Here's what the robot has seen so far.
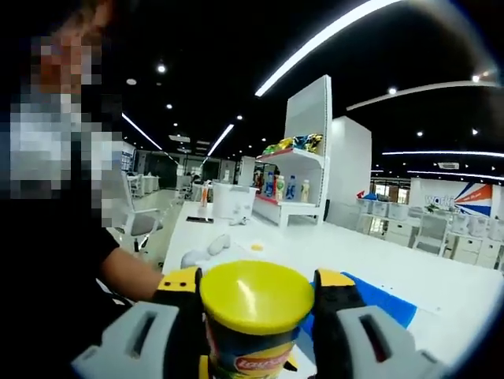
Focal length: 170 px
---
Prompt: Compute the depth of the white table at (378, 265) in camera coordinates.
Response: 51 centimetres.

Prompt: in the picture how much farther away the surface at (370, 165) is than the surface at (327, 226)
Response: 189 centimetres.

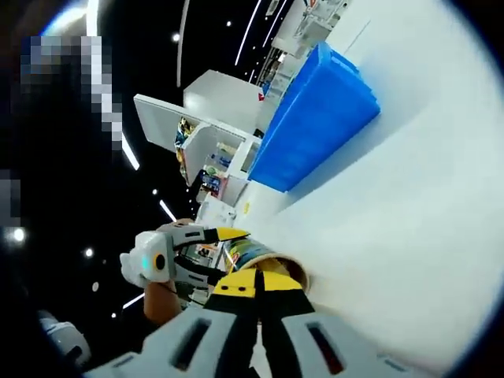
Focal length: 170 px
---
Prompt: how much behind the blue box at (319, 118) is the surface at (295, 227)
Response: 6 centimetres.

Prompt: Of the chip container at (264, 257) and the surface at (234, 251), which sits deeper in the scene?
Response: The surface at (234, 251).

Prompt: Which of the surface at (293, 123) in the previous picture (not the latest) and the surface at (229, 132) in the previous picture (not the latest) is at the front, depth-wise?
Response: The surface at (293, 123) in the previous picture (not the latest).

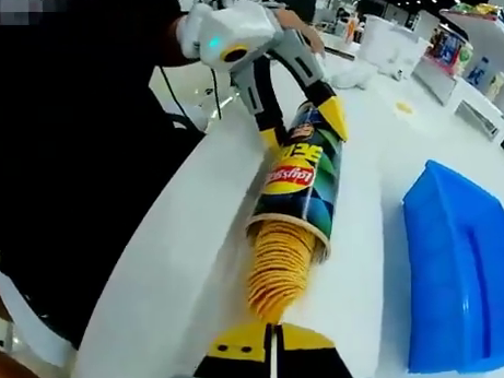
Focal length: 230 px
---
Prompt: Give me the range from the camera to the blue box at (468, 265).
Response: 19 centimetres.

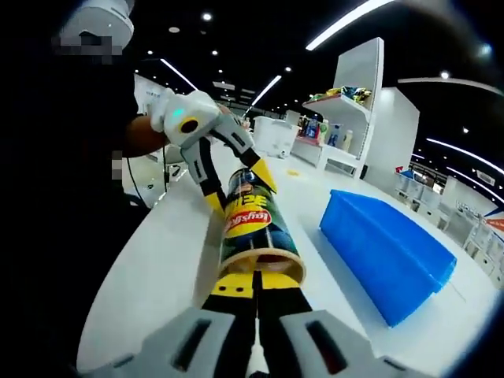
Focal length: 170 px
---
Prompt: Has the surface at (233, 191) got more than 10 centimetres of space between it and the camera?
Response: Yes.

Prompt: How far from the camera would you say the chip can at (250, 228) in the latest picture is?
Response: 13 centimetres.

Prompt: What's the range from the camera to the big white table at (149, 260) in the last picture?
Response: 13 centimetres.

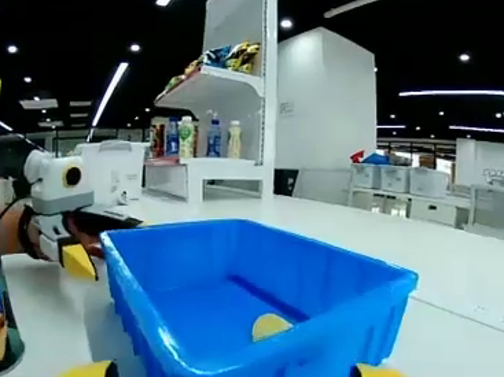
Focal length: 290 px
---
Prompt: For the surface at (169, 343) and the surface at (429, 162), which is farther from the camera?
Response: The surface at (429, 162).

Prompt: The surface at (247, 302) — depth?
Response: 28 centimetres.

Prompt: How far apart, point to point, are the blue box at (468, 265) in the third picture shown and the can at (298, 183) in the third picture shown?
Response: 27 centimetres.

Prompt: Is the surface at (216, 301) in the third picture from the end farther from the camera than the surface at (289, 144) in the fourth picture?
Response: No.

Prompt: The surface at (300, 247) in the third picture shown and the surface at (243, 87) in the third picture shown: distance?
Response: 20 centimetres.

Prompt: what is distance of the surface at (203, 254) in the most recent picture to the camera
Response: 32 centimetres.

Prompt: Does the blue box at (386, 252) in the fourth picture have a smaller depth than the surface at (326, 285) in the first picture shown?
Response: No.

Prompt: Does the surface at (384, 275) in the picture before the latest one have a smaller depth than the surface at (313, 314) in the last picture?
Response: Yes.

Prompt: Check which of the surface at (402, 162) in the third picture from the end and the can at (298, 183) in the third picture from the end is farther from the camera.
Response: The surface at (402, 162) in the third picture from the end.

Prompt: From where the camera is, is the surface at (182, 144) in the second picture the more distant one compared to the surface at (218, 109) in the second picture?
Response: No.

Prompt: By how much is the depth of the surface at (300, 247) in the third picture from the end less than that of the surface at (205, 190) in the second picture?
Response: 136 centimetres.

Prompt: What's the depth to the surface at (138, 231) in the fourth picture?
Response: 16 centimetres.

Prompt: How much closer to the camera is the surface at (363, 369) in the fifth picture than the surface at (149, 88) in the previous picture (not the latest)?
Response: 424 centimetres.

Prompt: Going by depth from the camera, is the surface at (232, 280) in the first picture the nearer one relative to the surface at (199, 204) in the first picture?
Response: Yes.

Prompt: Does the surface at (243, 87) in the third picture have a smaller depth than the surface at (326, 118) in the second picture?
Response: No.

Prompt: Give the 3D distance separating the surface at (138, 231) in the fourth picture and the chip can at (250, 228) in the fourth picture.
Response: 15 centimetres.

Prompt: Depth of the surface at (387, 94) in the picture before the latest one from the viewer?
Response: 197 centimetres.

